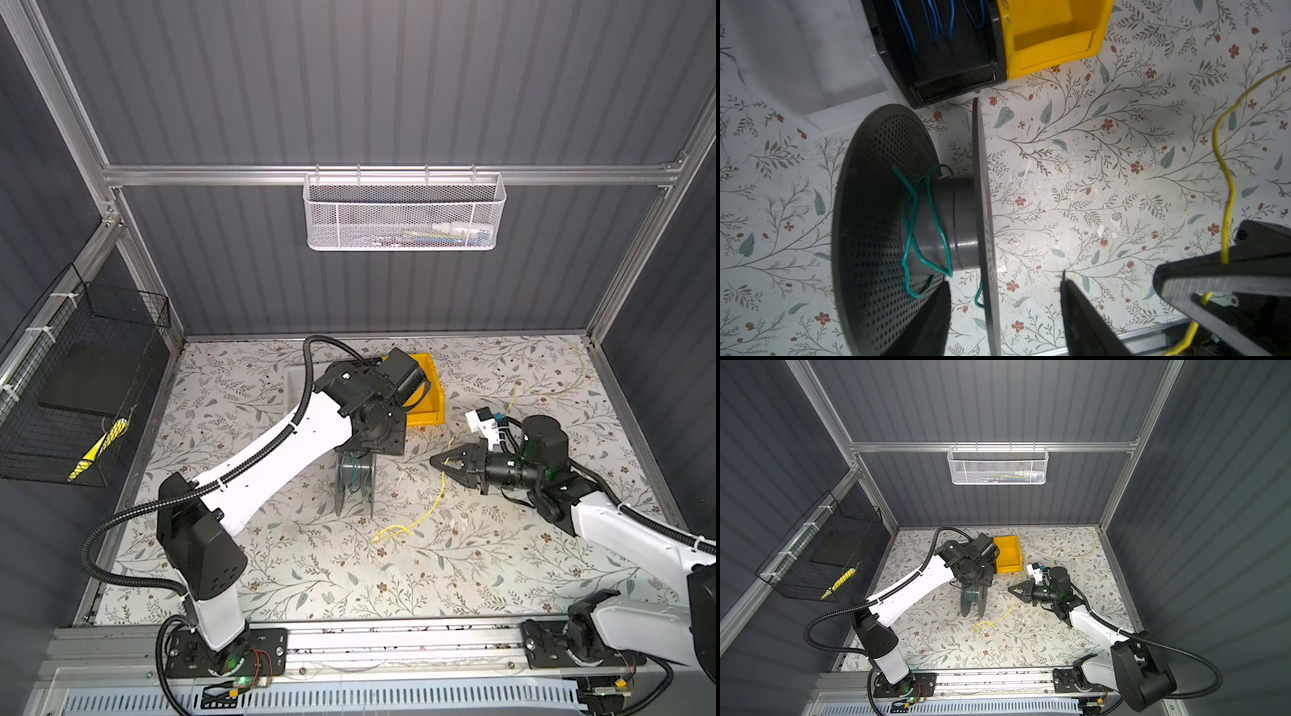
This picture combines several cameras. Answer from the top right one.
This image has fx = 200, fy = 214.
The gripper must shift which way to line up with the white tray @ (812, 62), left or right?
left
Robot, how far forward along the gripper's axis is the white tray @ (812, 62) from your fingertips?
about 22.9 cm
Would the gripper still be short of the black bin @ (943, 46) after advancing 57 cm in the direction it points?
no
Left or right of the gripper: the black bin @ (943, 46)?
left
